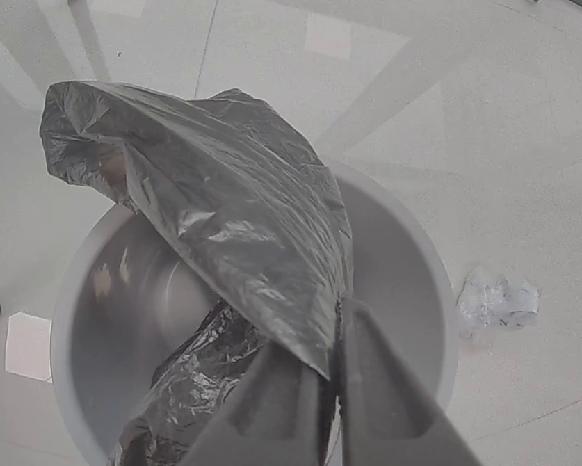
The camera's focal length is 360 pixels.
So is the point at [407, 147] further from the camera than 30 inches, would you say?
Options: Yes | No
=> No
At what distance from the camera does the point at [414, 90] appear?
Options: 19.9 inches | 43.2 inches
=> 19.9 inches
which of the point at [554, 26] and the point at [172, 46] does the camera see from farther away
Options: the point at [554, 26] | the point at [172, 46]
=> the point at [554, 26]
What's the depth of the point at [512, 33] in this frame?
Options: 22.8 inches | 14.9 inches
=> 22.8 inches
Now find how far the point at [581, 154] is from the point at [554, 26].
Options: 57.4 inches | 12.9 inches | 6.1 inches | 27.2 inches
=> 12.9 inches
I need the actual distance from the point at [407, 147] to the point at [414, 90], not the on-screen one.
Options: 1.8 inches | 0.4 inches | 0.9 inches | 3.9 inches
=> 3.9 inches
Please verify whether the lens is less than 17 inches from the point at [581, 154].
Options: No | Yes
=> No
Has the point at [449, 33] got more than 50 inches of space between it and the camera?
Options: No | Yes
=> No
